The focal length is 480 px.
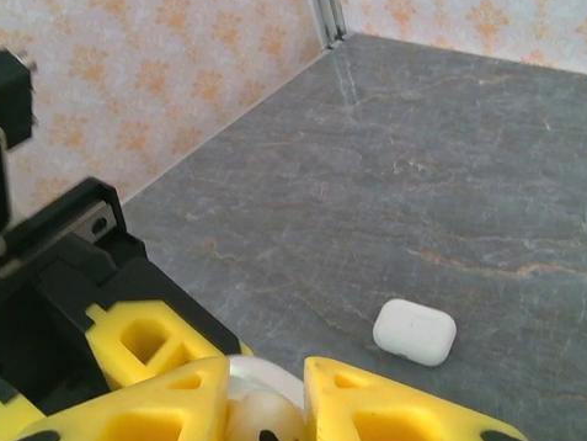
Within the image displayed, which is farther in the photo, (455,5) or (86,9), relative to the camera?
(455,5)

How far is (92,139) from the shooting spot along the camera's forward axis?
0.667 metres

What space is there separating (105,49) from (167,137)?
0.538 feet

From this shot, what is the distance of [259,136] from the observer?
2.174 ft

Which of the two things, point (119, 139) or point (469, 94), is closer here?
point (469, 94)

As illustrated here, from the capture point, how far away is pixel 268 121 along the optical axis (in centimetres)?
68.4

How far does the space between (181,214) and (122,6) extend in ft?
0.965

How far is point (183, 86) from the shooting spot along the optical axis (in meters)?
0.726

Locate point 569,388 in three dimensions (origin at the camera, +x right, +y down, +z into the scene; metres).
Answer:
(0.187, 0.114, 0.340)

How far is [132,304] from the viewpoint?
0.402 feet

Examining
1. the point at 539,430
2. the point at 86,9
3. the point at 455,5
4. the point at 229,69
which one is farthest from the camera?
the point at 229,69

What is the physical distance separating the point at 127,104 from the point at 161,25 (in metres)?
0.123

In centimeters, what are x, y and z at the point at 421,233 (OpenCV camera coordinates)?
(12.1, 1.2, 46.6)

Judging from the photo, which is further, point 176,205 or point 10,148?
point 176,205

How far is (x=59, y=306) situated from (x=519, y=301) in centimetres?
36.5

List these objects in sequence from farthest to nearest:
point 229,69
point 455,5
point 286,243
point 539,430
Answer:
point 229,69
point 455,5
point 286,243
point 539,430

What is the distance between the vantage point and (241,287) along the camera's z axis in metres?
0.483

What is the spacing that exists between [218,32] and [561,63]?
47.4 centimetres

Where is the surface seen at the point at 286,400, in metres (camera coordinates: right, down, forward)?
(-0.001, 0.033, 0.090)

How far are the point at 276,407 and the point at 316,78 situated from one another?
69.0 centimetres

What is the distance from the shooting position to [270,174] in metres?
0.597

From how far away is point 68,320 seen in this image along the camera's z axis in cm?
11.7

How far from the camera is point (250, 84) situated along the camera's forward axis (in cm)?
80.4
